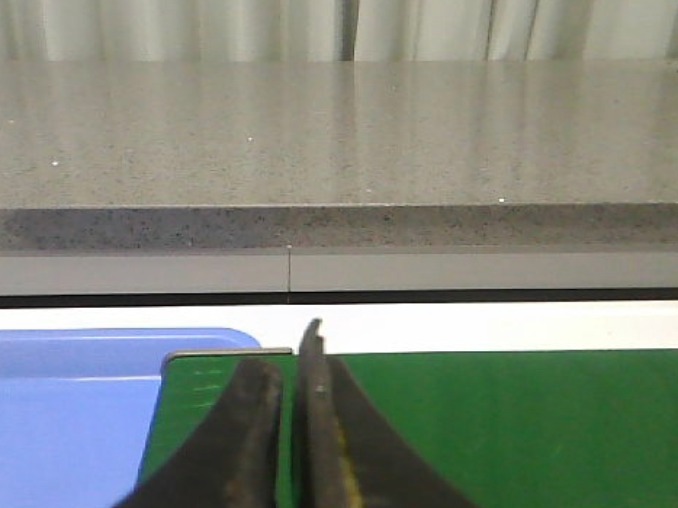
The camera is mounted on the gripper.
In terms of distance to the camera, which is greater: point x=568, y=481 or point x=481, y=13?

point x=481, y=13

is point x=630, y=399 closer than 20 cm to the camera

No.

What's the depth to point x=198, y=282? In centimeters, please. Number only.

61.4

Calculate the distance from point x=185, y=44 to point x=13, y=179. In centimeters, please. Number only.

54.9

